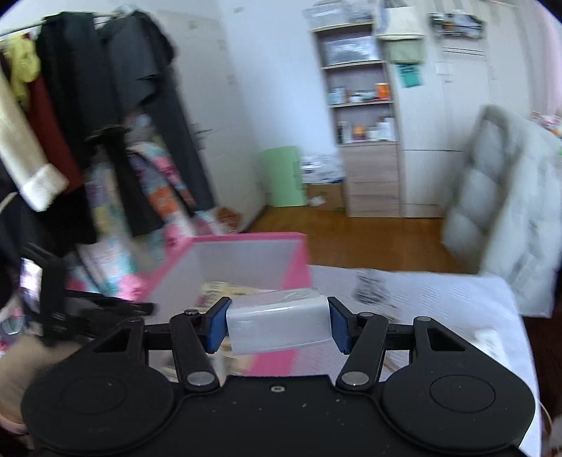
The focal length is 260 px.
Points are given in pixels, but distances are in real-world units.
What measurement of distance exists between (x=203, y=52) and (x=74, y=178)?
1704mm

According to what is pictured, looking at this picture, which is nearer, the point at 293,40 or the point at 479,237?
the point at 479,237

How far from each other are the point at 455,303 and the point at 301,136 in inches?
82.75

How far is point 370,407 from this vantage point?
0.047 metres

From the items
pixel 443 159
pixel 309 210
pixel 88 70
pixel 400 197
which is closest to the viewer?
pixel 88 70

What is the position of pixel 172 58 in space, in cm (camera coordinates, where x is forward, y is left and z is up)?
(77.0, 41.4, 72.4)

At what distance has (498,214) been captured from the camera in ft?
1.735

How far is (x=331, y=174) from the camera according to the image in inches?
81.88

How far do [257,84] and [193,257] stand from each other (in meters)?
2.126

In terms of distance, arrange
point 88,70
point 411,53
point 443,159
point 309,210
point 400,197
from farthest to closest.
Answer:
point 309,210
point 400,197
point 443,159
point 411,53
point 88,70

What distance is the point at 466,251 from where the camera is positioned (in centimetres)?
76.3

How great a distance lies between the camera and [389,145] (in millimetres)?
1643

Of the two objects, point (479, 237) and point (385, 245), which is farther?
point (385, 245)

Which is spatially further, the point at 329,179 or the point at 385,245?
the point at 329,179

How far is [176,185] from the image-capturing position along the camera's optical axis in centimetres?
105.9

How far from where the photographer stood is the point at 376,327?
83mm

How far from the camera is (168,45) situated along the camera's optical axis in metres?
0.740

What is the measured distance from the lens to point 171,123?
2.851 ft

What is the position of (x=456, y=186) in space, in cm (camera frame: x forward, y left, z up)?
(99.4, -83.0, 26.7)

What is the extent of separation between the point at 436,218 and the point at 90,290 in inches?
86.89

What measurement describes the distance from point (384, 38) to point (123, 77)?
56.84 inches

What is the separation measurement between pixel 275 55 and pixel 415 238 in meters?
1.832

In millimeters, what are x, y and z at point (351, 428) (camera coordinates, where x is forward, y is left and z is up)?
(41, -15, -37)
